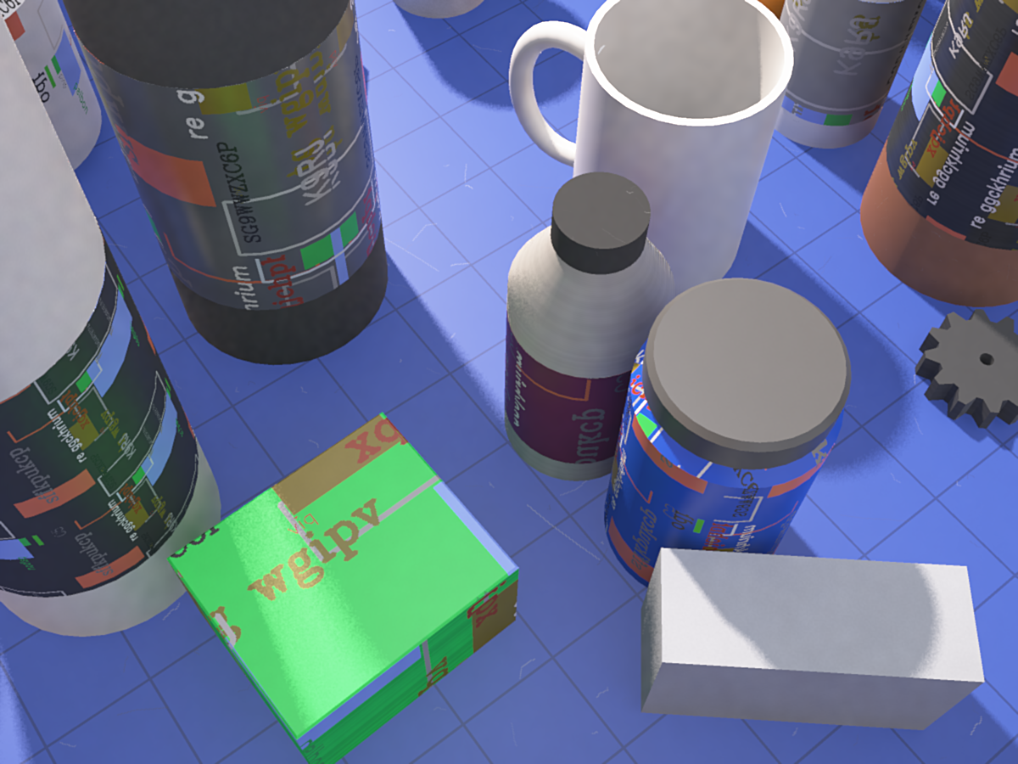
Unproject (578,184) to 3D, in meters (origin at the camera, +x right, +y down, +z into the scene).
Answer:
(0.021, -0.061, 0.356)

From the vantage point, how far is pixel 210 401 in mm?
464

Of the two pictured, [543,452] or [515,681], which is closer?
[515,681]

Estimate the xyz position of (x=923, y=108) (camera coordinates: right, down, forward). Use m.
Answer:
(0.159, -0.105, 0.443)

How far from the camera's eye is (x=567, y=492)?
446 millimetres

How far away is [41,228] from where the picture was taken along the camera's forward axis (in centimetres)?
26.6

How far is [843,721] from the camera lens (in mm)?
397

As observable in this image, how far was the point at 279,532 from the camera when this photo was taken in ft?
1.244

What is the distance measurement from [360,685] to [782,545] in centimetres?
17.3

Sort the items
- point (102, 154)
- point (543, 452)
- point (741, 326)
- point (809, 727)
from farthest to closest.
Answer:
point (102, 154) > point (543, 452) > point (809, 727) > point (741, 326)

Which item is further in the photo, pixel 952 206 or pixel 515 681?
pixel 952 206

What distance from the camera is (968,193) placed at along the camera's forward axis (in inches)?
17.44

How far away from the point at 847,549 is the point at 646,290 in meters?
0.142

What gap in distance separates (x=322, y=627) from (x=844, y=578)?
0.166 meters

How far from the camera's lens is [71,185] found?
0.284 metres

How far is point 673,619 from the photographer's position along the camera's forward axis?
360 mm

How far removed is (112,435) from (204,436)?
0.127m
